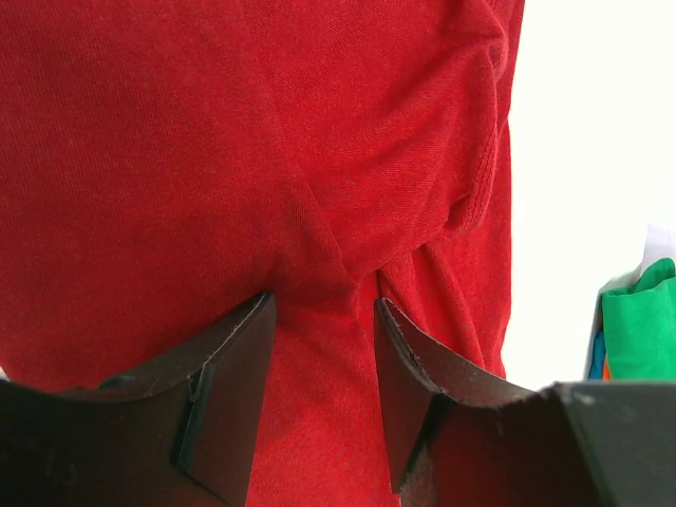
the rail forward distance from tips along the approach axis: not in frame
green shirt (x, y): (643,329)
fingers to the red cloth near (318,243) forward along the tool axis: 1.0 centimetres
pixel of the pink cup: no pink cup in this image
